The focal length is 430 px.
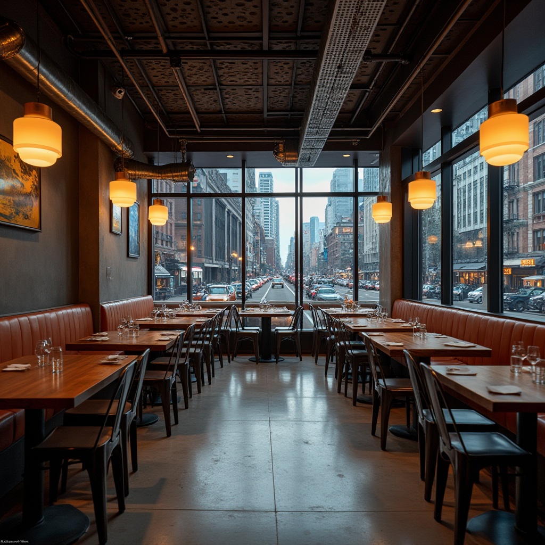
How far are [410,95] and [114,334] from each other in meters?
5.69

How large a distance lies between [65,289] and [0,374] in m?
3.09

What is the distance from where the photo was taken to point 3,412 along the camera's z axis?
9.91 ft

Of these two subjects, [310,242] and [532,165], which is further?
[310,242]

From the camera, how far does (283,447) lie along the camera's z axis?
149 inches

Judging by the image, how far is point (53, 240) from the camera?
5445 millimetres

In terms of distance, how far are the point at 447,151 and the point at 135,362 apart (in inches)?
230

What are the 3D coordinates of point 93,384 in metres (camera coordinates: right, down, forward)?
(-1.08, 0.67, 2.58)

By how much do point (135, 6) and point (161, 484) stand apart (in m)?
4.69

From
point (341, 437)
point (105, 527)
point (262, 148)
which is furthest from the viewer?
point (262, 148)

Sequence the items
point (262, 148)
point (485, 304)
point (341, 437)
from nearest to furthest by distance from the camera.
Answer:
point (341, 437), point (485, 304), point (262, 148)

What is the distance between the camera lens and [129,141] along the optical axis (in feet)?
22.1

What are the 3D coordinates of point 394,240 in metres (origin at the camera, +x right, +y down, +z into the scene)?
(2.29, -0.60, 8.02)

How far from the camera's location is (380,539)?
2.43 meters

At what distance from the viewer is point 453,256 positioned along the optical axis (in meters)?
6.70

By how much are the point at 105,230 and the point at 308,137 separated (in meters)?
3.50

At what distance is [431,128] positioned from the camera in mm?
6883

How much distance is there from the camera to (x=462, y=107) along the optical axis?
19.8 feet

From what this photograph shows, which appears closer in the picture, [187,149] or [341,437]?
[341,437]

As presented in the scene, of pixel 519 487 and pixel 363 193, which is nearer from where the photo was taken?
pixel 519 487

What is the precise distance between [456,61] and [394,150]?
2.90m

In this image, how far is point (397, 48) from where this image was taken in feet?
18.1

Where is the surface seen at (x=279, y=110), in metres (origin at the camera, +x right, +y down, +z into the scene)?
(0.13, -2.93, 7.75)
